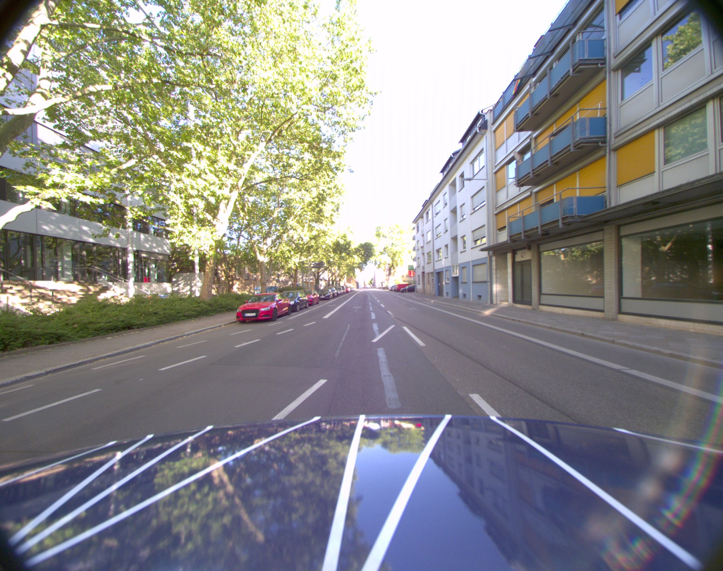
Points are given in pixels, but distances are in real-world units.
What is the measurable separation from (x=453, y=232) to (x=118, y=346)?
990 inches

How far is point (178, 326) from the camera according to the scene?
11.5 metres

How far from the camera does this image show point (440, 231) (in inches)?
1189

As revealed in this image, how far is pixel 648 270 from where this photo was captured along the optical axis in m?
12.7

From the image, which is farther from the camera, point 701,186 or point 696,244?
point 696,244

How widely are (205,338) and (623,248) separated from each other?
1513 cm

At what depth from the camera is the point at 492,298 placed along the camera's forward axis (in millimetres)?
17515

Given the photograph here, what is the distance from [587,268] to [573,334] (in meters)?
7.12

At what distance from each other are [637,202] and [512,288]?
743cm

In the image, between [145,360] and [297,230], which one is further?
[297,230]

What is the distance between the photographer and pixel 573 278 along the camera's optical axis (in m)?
12.8

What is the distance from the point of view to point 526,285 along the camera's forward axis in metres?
13.9

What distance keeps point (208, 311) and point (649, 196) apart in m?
18.7

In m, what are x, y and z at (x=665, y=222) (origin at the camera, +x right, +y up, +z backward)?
(8.82, 1.93, -7.39)

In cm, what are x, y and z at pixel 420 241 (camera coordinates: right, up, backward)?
(923, 746, -4071)

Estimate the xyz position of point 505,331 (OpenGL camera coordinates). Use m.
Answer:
(5.10, -1.53, -9.08)

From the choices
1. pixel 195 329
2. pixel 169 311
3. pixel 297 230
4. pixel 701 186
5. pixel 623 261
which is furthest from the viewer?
pixel 297 230

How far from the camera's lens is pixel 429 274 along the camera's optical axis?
117 ft

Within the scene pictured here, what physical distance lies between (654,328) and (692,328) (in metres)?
0.89

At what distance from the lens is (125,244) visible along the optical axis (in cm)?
2275

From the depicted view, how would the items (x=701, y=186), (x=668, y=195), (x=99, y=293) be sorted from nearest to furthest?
(x=701, y=186)
(x=668, y=195)
(x=99, y=293)

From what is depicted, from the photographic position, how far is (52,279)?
1626 cm
